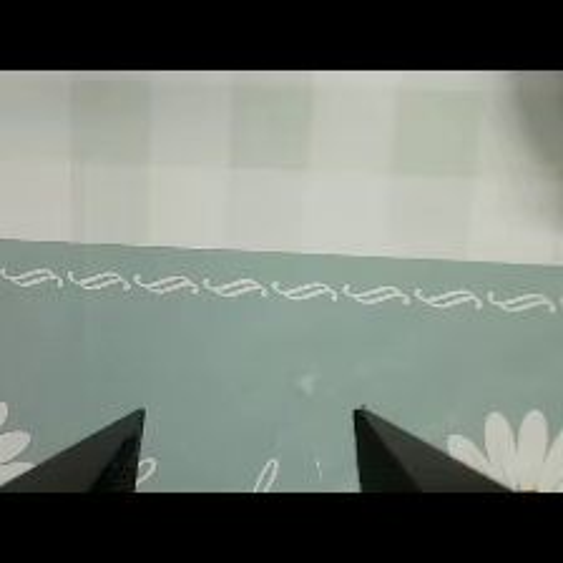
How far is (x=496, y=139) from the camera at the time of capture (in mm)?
286

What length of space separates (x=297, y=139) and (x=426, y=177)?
2.66 inches

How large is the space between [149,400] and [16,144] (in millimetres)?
152

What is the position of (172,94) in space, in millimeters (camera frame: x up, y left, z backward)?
(111, 37, -293)

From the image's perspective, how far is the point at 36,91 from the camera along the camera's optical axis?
0.975 ft

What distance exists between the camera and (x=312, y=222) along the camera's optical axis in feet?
0.976

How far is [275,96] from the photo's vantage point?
0.290 metres

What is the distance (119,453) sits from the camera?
16.4 centimetres

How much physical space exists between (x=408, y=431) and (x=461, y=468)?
0.168 meters

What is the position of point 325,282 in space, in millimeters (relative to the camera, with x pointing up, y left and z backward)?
(16, -42, -301)

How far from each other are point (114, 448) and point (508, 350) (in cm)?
22.4

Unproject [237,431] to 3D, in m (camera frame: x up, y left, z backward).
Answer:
(-0.064, 0.004, -0.312)

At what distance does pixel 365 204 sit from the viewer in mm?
295

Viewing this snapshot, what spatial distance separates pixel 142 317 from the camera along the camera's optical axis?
0.310 metres

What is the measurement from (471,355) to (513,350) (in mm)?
22

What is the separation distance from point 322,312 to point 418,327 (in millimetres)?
50

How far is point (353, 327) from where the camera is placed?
0.303 m

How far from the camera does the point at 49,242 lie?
0.309 m
